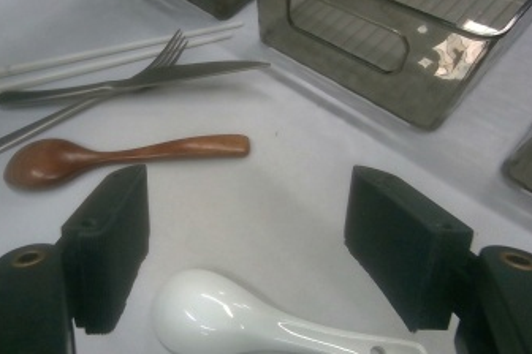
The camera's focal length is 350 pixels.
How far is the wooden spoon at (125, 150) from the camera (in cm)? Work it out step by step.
Physical size: about 16.0 cm
Edge pixels: (5, 169), (227, 134)
Size in the image = sqrt((227 - 5)^2 + (169 - 134)^2) = 225 px
Depth = focal length * physical size / size in the image = 350 * 16.0 / 225 = 24.9 cm
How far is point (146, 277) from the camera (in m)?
0.202
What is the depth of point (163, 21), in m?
0.318
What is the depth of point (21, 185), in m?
0.240
